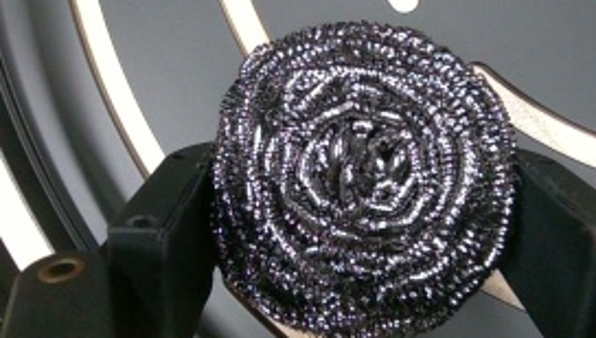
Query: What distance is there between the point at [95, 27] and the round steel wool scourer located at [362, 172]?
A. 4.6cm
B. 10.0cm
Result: B.
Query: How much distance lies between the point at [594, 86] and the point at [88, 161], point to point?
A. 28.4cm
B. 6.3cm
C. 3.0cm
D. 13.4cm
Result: D.
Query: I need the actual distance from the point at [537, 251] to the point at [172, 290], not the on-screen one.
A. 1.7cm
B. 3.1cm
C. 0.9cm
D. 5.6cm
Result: D.
